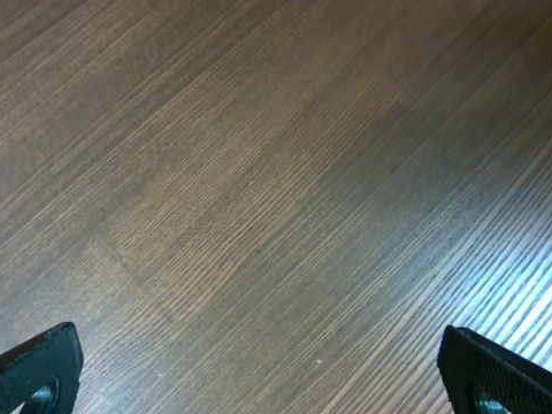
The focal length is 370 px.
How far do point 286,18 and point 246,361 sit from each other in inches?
11.48

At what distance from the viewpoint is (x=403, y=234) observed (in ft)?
1.007

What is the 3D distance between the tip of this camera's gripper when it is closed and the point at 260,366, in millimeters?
208

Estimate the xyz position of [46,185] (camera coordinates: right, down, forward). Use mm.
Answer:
(-185, -17, 296)

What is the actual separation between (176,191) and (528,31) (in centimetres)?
34.9

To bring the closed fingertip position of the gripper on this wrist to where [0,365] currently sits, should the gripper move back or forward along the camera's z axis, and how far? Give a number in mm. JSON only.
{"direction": "back", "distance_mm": 27}

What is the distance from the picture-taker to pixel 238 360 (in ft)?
0.931

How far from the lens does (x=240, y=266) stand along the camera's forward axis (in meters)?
0.295

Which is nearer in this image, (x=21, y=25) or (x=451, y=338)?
(x=451, y=338)

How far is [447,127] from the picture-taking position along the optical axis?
12.77 inches

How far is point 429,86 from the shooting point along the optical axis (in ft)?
1.080

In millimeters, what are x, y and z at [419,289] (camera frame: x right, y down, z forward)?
(115, 66, 301)

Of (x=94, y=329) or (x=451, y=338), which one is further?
(x=94, y=329)

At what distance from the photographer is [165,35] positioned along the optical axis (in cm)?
32.2

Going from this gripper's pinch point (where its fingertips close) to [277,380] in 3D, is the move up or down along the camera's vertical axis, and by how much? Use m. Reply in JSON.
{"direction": "down", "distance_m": 0.097}

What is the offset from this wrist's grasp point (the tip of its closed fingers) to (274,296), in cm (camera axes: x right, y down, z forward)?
(0.1, 3.5, 19.8)

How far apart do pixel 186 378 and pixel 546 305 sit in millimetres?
293

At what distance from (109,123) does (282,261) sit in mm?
183

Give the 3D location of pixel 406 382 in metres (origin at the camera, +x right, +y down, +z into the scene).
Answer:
(0.101, 0.135, 0.289)

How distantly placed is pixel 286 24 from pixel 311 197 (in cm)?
15.7

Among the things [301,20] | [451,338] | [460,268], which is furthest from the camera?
[301,20]

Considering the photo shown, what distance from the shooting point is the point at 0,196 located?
292mm

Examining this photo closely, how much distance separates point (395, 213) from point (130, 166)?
0.723ft

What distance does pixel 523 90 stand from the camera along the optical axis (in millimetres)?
334

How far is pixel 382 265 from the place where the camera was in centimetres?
30.2

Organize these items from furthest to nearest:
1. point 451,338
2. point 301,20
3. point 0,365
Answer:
point 301,20 > point 451,338 > point 0,365
